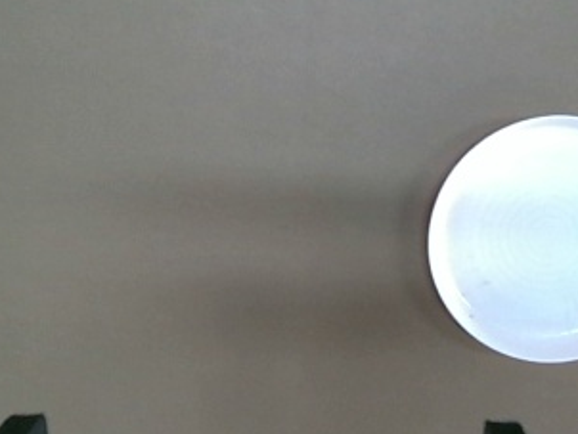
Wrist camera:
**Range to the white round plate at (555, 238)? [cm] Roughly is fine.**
Roughly 55 centimeters.

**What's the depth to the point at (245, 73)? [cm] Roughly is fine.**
54 centimeters, roughly.

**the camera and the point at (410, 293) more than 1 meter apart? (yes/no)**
No.

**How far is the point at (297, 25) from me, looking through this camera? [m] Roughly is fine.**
I'd estimate 0.53 meters.

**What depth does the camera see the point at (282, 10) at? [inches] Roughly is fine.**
Maybe 21 inches.

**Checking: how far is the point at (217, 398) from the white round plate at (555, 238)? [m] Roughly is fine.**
0.29 meters or so.

